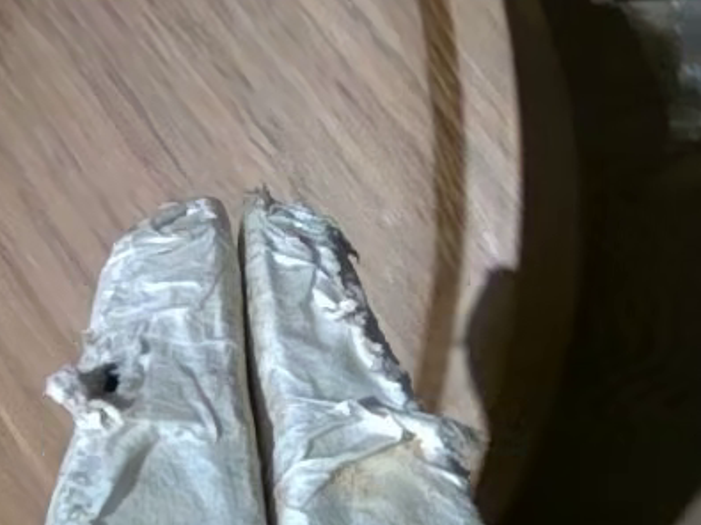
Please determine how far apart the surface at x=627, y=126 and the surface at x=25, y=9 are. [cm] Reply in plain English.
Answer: ~59.7 cm
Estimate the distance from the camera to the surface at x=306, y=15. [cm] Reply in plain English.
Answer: Maybe 23.9 cm.
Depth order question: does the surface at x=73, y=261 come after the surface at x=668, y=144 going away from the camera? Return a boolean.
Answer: False
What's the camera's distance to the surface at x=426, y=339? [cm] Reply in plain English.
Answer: 23.1 cm, roughly.
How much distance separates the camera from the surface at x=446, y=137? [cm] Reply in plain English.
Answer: Its depth is about 22.9 cm.
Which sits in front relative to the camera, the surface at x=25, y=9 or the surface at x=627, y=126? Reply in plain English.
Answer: That would be the surface at x=25, y=9.
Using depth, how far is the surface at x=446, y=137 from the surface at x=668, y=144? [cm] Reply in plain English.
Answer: About 59.6 cm.
